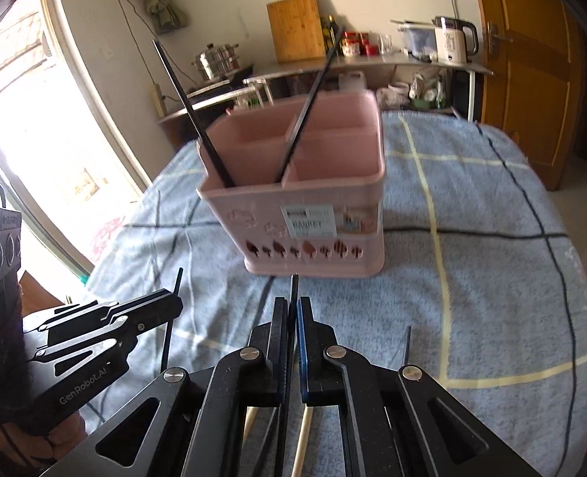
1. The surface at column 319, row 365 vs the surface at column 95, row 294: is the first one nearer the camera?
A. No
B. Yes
B
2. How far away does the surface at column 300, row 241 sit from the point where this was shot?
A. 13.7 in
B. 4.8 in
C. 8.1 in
C
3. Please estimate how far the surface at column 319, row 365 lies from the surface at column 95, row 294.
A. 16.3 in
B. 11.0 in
A
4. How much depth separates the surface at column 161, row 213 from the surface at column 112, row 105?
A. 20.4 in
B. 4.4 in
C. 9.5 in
A
